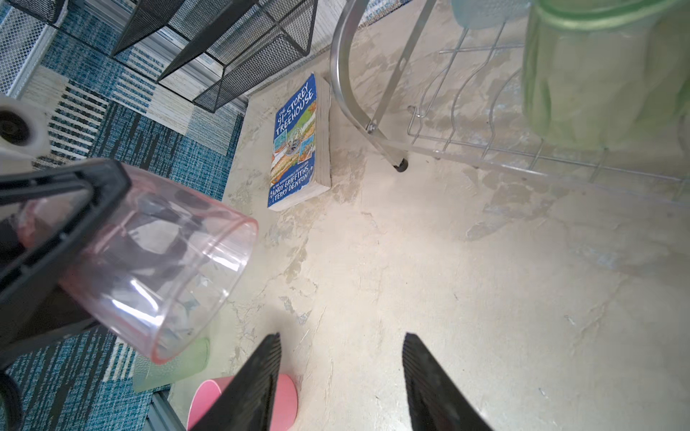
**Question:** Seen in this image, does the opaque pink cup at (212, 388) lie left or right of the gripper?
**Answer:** left

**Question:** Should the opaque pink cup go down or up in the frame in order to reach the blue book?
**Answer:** up

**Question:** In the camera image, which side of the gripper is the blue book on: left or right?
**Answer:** left

